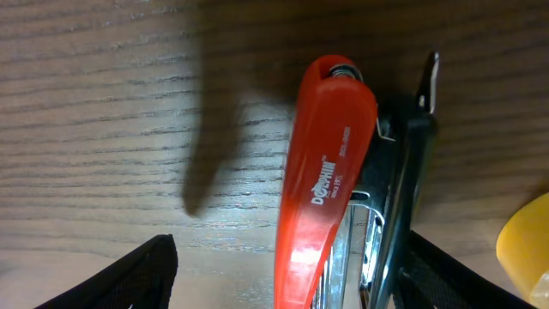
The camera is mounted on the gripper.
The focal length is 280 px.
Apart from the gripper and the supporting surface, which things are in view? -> A red and black stapler, and part of a yellow object
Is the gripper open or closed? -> The gripper is open, as its two fingers are spread apart.
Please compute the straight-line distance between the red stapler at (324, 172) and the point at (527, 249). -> ~7.3 cm.
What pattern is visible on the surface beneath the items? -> The surface displays a wood grain pattern of dark, roughly parallel lines.
